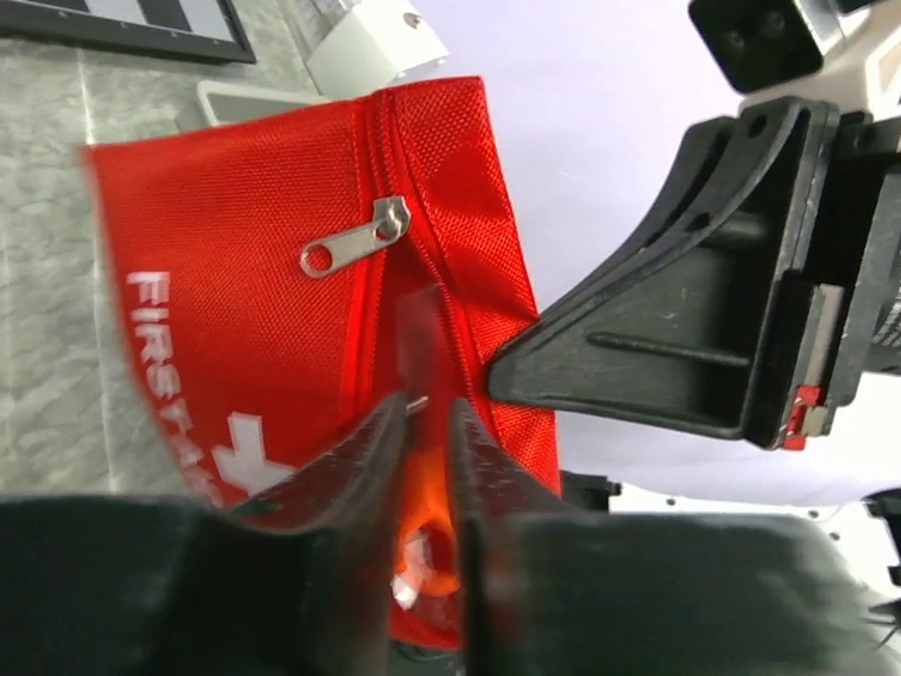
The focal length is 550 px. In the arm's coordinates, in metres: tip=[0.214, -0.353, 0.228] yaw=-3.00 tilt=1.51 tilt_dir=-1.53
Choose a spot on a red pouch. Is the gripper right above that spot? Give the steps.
Red pouch: at (261, 358)
Going straight down, the gripper lands at: (45, 513)
Gap right in the image ~ -0.033 m (as if seen from straight overhead; perspective puts the point's pixel right of the landing spot)
Gap up in the image ~ 0.008 m
Image right, in the arm's axes = (cos(yaw), sin(yaw)) = (cos(-3.00), sin(-3.00)) = (-0.990, -0.141)
Image up, in the arm's axes = (-sin(yaw), cos(yaw)) = (0.141, -0.990)
Move = gap right * image right + gap up * image up = -0.033 * (-0.990, -0.141) + 0.008 * (0.141, -0.990) = (0.034, -0.003) m
Goal = tip + move = (0.214, -0.353) + (0.034, -0.003) = (0.248, -0.356) m
Distance to move = sqrt(0.034**2 + (-0.003)**2) = 0.034 m
Lined up (within 0.02 m)? 0.034 >= 0.02, so no
